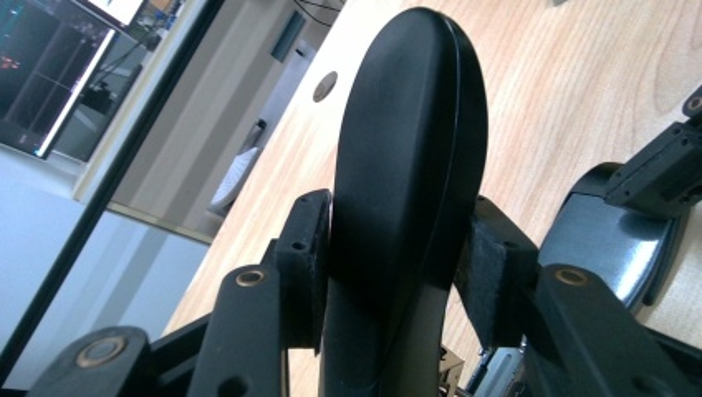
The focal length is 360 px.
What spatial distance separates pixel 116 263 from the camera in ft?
4.22

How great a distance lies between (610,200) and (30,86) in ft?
6.34

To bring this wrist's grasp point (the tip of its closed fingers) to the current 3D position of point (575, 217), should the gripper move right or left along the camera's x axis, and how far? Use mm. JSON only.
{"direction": "right", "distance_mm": 105}

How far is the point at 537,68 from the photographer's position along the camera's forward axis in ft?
0.84

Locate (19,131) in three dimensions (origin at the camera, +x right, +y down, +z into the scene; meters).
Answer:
(-1.328, -0.265, 1.424)

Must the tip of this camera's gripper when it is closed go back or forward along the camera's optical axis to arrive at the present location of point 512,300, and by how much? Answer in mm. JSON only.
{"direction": "back", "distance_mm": 45}

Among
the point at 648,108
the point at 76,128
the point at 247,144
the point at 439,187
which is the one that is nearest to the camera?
the point at 439,187

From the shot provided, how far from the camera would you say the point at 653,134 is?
18.7 centimetres

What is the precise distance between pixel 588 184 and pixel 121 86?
202.0cm

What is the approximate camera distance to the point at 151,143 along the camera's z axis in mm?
1339

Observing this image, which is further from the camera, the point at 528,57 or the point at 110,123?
the point at 110,123

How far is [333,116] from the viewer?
1.450 feet

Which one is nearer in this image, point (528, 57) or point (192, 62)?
point (528, 57)

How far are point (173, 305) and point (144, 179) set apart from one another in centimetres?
51.6

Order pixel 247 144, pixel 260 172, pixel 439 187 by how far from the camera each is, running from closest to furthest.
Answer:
pixel 439 187, pixel 260 172, pixel 247 144

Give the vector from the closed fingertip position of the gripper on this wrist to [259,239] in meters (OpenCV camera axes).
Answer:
(-0.125, 0.044, 0.333)

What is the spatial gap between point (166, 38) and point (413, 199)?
145.6 cm

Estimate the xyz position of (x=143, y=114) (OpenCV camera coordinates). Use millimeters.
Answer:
(-594, -237, 1018)

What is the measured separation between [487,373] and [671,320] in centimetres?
8.1

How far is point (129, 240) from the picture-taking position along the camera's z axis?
129.9 cm

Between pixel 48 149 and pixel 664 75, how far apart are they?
193.3cm

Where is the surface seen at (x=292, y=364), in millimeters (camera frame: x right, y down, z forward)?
(-52, 145, 311)

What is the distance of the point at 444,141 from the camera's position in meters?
0.07

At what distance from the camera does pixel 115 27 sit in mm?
1531

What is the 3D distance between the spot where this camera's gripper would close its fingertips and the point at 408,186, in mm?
47

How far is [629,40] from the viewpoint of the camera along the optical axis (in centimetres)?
21.7

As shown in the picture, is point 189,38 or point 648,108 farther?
point 189,38
